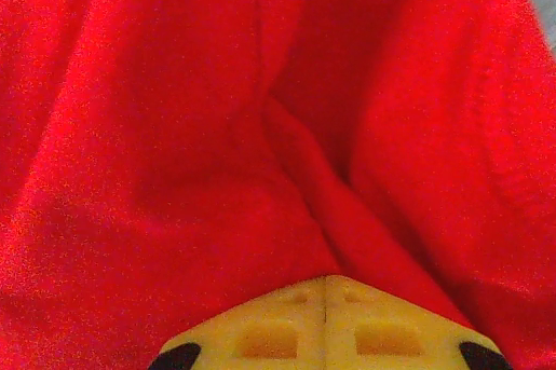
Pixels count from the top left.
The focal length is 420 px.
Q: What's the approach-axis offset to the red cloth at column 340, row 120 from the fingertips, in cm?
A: Around 1.8 cm forward.
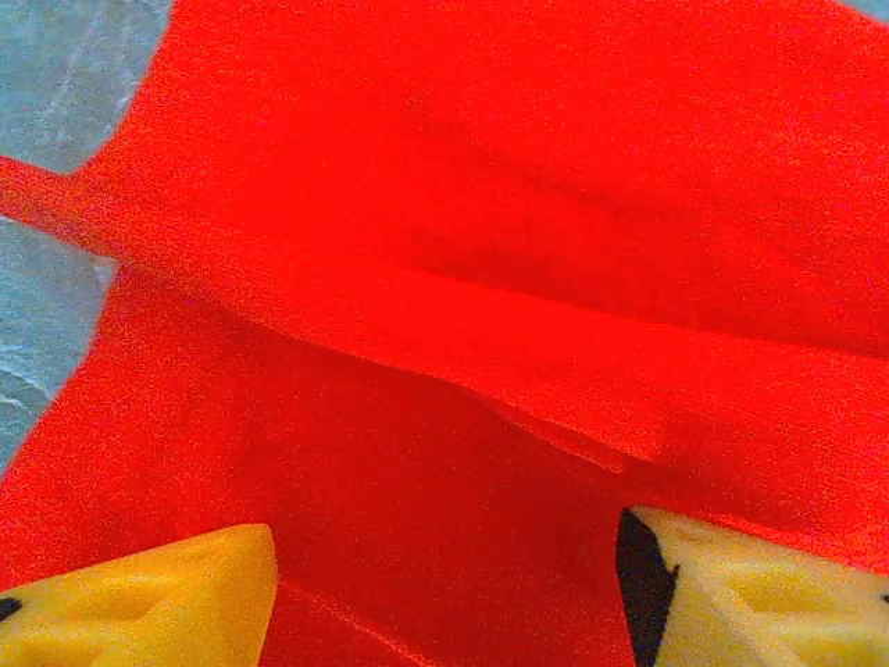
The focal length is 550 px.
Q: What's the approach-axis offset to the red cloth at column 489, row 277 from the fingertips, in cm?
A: Around 3.1 cm forward.
